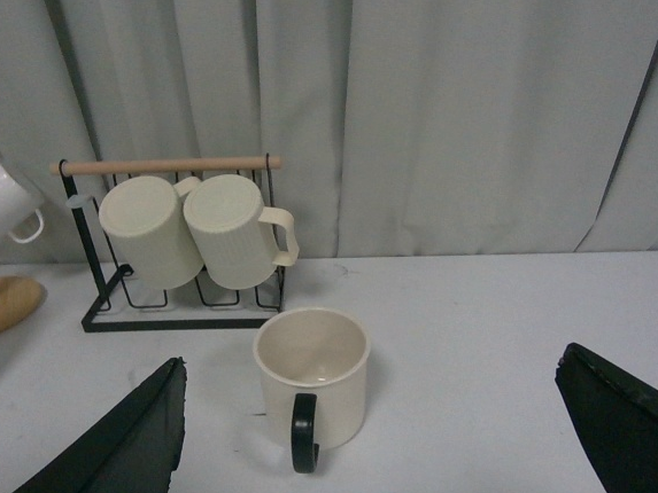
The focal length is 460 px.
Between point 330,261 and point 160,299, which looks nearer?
point 160,299

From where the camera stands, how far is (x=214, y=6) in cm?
44.5

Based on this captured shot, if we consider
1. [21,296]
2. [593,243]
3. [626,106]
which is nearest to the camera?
[626,106]

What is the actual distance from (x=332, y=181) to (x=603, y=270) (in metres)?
0.384

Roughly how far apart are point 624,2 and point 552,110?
114 mm

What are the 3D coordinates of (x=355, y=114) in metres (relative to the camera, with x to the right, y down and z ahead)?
(0.029, -0.147, 0.513)

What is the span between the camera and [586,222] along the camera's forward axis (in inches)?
24.25

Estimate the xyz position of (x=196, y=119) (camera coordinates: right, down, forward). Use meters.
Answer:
(-0.148, -0.142, 0.511)

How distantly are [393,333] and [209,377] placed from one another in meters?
0.203

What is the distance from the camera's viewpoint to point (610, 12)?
1.536ft

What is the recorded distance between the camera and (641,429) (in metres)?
0.077

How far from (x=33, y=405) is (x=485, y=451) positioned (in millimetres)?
412

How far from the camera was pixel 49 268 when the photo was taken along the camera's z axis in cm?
62.6

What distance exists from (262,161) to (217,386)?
0.233 meters

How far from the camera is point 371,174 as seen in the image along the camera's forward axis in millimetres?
561

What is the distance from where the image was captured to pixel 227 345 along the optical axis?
1.611 feet

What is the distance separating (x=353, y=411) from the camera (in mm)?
370

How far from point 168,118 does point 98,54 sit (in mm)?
97

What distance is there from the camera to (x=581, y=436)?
0.092 meters

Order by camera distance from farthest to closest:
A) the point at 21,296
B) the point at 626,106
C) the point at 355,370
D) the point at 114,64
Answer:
1. the point at 21,296
2. the point at 626,106
3. the point at 114,64
4. the point at 355,370

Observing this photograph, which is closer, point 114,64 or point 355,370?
point 355,370

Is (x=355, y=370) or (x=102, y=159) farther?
(x=102, y=159)

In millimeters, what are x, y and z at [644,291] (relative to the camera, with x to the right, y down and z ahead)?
(393, 57, 574)
